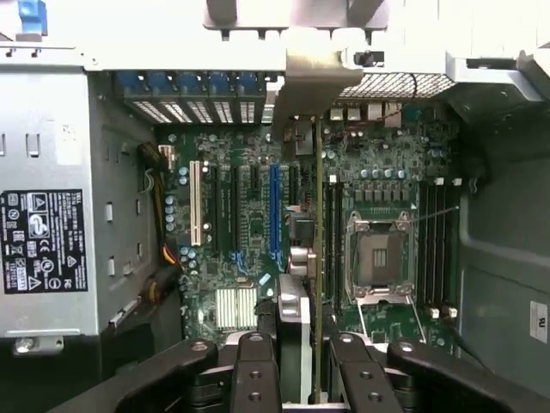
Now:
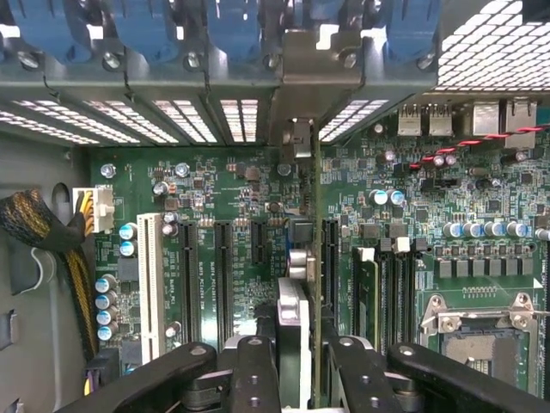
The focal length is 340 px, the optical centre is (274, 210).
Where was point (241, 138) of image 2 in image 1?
[246, 121]
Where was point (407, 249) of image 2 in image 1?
[335, 181]
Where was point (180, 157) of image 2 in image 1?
[212, 131]
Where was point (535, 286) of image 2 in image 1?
[412, 207]
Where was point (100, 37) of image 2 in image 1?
[200, 80]
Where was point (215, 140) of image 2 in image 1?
[232, 122]
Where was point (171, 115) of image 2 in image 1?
[217, 108]
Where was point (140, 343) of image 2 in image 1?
[189, 232]
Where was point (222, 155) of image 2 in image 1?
[234, 130]
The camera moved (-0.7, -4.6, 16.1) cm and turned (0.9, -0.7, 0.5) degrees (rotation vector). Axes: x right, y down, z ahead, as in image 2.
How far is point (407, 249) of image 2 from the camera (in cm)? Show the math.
Match in image 1: (335, 181)
Lens distortion: small
With the camera's turn undone = (335, 181) rotated by (-0.9, 0.7, -0.5) degrees = (339, 186)
Parallax in x = 339 - 407 = -68 px
Pixels from centre = 339 - 274 = 65 px
Depth = (focal length * move right - pixels from centre * move ahead) / parallax = (340 * (-0.7) - 65 * 16.1) / (-68) = (-238 - 1046.5) / (-68) = -1284.5 / (-68) = 18.9 cm
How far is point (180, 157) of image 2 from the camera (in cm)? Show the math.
Match in image 1: (212, 131)
Lens distortion: small
With the camera's turn undone = (212, 131) rotated by (-0.9, 0.7, -0.5) degrees = (216, 137)
Parallax in x = 216 - 180 = 36 px
Pixels from centre = 216 - 274 = -58 px
Depth = (focal length * move right - pixels from centre * move ahead) / parallax = (340 * (-0.7) - (-58) * 16.1) / 36 = (-238 - (-933.8)) / 36 = 695.8 / 36 = 19.3 cm
